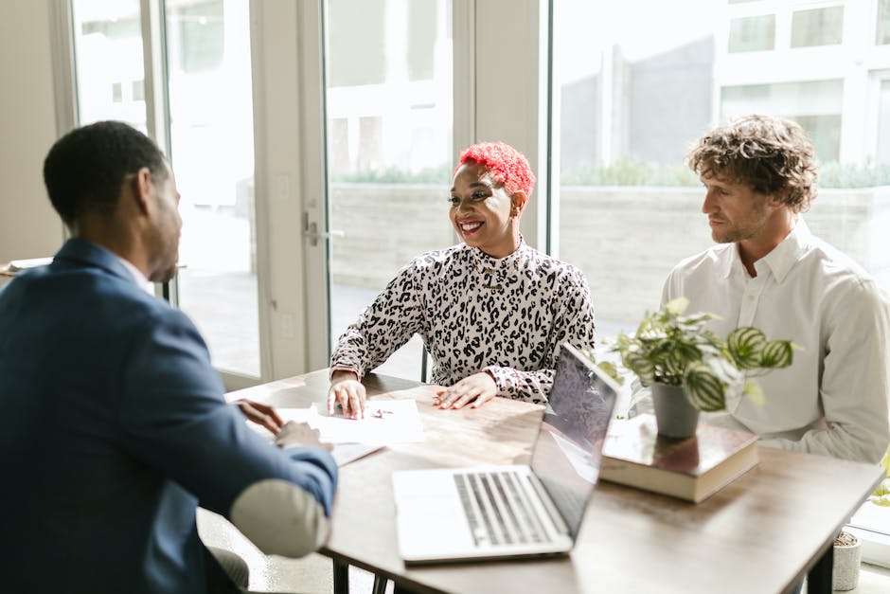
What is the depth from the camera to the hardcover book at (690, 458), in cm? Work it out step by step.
Edge pixels: (606, 438), (753, 467)
Actual span across the line of sight ≈ 23.7 cm
Apparent span = √((753 − 606)² + (467 − 438)²) = 150 px
Focal length ≈ 820 px
Depth = focal length × actual span ÷ apparent span = 820 × 23.7 ÷ 150 = 129.6 cm
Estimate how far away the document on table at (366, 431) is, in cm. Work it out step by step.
Edge pixels: (284, 418), (421, 418)
Actual span across the line of sight ≈ 26.7 cm
Apparent span = 421 − 284 = 137 px
Depth = focal length × actual span ÷ apparent span = 820 × 26.7 ÷ 137 = 159.8 cm
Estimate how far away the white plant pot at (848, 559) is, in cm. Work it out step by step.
Edge pixels: (848, 534), (845, 591)
Actual span across the line of sight ≈ 15.6 cm
Apparent span = √((848 − 845)² + (591 − 534)²) = 57 px
Depth = focal length × actual span ÷ apparent span = 820 × 15.6 ÷ 57 = 224.4 cm
